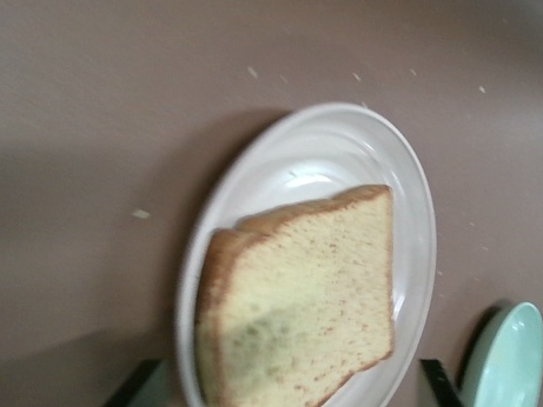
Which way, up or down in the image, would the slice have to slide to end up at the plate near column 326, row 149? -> Up.
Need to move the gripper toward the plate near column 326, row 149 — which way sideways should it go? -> Right.
